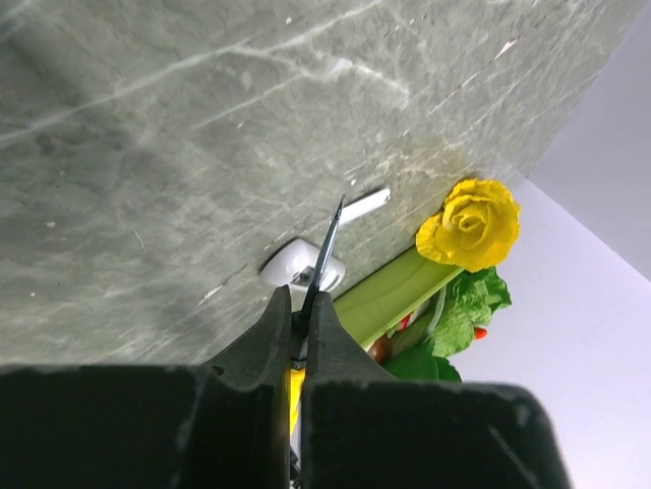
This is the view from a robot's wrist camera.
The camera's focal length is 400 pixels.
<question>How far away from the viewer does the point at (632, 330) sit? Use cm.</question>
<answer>About 80.0 cm</answer>
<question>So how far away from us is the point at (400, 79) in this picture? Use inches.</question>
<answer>About 9.7 in</answer>
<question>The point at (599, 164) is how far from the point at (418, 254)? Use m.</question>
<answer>About 0.431 m</answer>
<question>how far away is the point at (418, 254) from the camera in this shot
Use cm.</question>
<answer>About 61.9 cm</answer>
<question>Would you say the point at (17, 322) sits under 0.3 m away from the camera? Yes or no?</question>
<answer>Yes</answer>
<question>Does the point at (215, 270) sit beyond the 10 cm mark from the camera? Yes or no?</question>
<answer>Yes</answer>
